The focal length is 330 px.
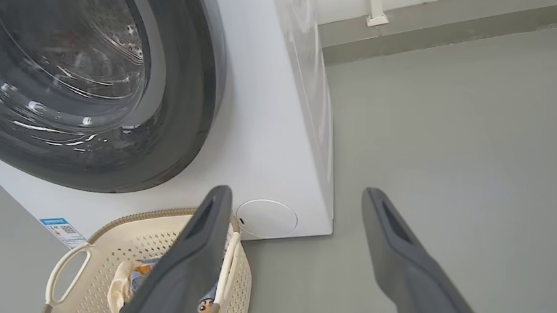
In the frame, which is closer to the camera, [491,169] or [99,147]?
[99,147]

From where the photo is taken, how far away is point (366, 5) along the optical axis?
3.716 ft

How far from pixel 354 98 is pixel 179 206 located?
1.870ft

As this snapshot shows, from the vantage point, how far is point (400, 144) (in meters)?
0.721

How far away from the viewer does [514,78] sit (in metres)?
0.793

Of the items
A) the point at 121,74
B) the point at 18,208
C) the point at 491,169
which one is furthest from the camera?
the point at 18,208

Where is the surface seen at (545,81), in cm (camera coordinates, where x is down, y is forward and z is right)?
(-17.7, 75.2, 63.1)

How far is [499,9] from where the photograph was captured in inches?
37.89

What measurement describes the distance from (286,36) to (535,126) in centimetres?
59.4

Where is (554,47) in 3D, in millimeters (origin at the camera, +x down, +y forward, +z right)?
(-295, 850, 746)

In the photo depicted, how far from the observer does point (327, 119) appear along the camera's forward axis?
0.696 meters

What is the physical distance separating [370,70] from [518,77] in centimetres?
38.8

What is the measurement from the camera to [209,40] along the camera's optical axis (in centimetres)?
32.8

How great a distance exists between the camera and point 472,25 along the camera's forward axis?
0.967 metres

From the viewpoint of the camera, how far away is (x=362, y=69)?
1.038 meters

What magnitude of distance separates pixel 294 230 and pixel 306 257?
0.049m

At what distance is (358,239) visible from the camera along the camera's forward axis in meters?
0.569

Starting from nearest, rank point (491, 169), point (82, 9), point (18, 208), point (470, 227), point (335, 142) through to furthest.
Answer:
point (82, 9) < point (470, 227) < point (491, 169) < point (335, 142) < point (18, 208)

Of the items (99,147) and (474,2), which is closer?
(99,147)

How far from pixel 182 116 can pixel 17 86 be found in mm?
279

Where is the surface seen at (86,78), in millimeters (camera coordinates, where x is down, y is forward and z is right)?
(-112, 474, -275)

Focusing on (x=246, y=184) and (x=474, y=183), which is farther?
(x=474, y=183)

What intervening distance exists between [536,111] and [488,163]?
0.657ft
